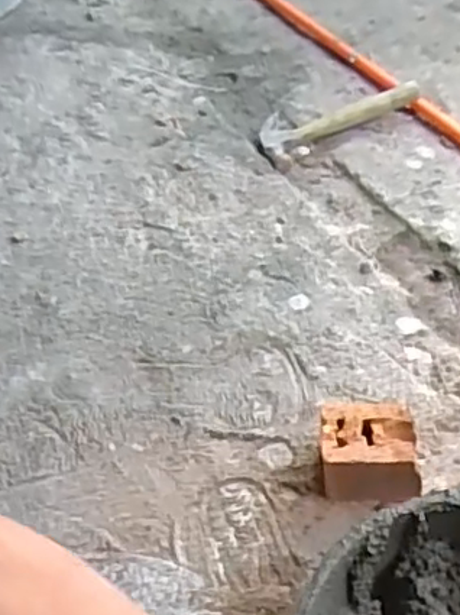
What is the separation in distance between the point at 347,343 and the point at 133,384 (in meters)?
0.255

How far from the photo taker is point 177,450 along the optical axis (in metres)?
0.859

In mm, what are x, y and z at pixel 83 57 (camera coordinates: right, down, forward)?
(-248, -421, 1468)

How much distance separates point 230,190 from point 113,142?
0.210 m

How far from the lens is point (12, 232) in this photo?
3.727ft

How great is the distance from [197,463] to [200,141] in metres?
0.611

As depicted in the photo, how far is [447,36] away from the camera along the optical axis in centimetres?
149.5

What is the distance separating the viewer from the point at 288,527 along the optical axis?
2.560ft

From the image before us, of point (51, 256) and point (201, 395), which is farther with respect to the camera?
point (51, 256)

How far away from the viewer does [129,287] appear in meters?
1.050

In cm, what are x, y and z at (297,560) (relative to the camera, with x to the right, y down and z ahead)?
(6.4, 24.2, 75.4)

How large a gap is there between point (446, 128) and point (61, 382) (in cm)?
73.5

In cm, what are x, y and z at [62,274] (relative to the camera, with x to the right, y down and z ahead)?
(-21.3, -3.9, 107.0)

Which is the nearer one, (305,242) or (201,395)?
(201,395)

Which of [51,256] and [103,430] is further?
[51,256]

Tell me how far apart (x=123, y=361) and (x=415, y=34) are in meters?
0.901

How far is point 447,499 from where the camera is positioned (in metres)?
0.649

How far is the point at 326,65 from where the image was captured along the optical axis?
4.802 ft

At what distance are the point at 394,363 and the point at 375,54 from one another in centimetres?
75.7

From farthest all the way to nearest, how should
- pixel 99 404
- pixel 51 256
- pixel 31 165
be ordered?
pixel 31 165
pixel 51 256
pixel 99 404

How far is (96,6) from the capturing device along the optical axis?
1589 millimetres

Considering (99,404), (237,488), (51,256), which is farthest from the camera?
(51,256)

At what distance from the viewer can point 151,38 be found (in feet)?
5.078
